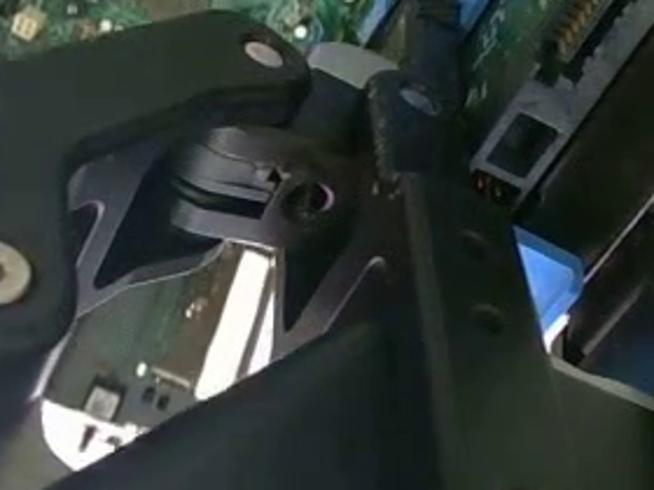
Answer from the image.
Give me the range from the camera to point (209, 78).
Roughly 105 mm from the viewpoint.
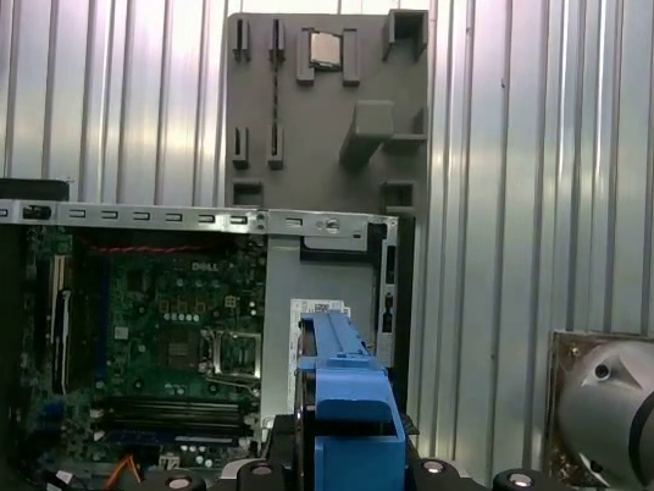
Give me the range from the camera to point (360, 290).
Roughly 346 mm from the viewpoint.
